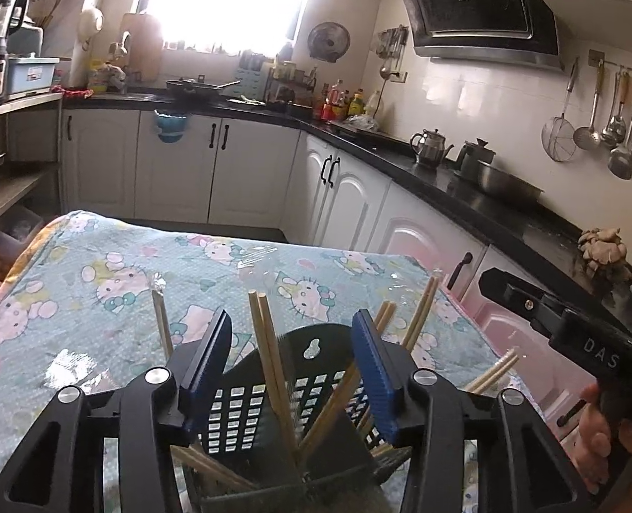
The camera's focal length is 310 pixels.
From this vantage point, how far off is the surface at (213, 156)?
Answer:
143.4 cm.
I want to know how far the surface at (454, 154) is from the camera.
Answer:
129.1 cm.
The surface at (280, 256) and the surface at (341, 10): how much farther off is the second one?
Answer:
109.0 cm.
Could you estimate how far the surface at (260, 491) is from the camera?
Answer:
13.1 cm.
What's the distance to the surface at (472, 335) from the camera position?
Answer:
49.8 cm.
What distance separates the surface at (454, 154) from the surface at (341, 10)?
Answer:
137.4 cm.
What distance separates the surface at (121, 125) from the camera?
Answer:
117.0 cm.
